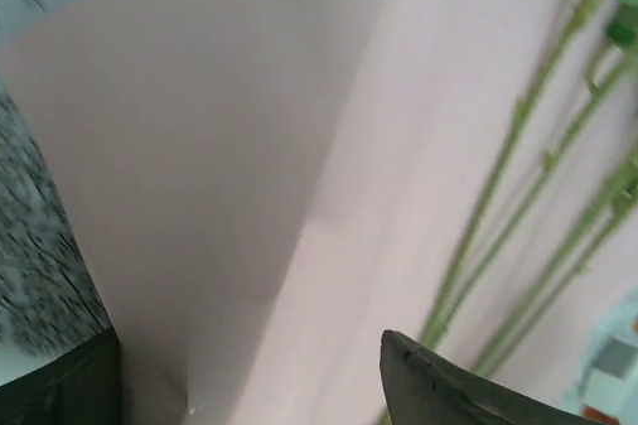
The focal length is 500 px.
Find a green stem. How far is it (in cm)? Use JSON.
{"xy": [627, 63], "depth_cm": 30.7}
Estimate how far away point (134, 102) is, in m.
0.13
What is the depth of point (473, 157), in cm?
25.2
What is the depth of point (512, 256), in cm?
33.1
